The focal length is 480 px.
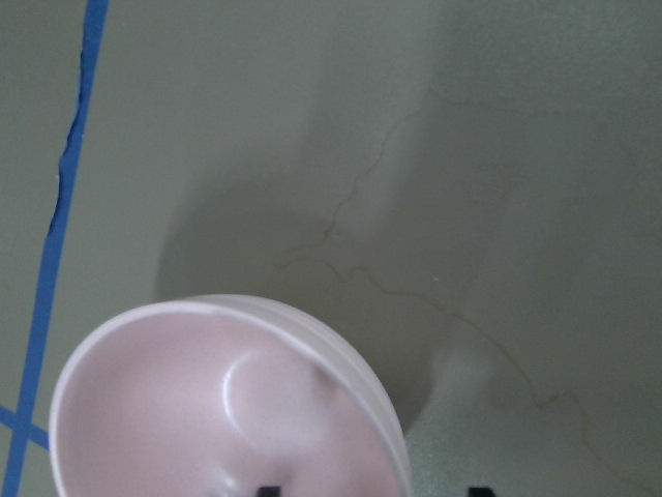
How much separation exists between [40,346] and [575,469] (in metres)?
0.23

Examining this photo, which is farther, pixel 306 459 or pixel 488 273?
pixel 306 459

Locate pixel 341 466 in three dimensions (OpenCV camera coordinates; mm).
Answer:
(4, 83, 181)

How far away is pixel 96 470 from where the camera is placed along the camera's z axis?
0.540 feet

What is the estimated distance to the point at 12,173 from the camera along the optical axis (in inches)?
8.43

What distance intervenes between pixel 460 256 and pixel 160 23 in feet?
0.47

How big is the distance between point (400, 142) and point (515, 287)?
63mm

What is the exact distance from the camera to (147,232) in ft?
0.66

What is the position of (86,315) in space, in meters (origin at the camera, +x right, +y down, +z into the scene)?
(-0.111, 0.031, 0.217)

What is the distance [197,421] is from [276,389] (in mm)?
34

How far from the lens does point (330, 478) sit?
184mm

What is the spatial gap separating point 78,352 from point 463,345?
12.8cm

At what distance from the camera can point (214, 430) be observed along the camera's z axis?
191 mm

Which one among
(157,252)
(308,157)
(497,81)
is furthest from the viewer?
(157,252)

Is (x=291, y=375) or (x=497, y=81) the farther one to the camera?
(x=291, y=375)

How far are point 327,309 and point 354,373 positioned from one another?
44mm

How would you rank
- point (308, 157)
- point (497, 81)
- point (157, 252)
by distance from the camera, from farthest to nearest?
point (157, 252)
point (308, 157)
point (497, 81)

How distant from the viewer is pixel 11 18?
0.655ft

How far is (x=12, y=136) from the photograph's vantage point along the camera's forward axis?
0.21m

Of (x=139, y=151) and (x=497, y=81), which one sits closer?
(x=497, y=81)

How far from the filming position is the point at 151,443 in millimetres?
177

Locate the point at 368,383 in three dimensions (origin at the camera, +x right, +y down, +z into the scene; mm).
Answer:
(12, 42, 147)

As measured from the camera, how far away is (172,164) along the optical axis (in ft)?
0.63
